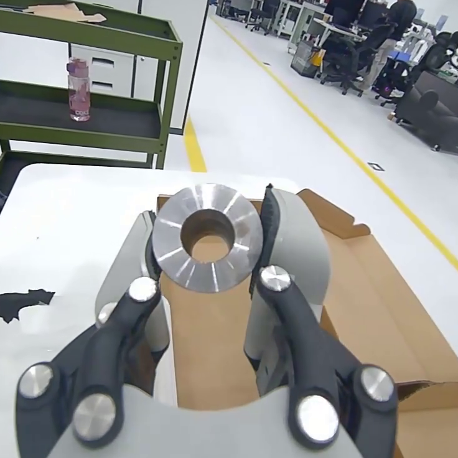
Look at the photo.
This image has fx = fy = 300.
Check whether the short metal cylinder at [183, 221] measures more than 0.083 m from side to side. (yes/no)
no

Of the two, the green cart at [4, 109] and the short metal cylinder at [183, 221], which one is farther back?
the green cart

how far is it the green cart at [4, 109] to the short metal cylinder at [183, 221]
1.231 m

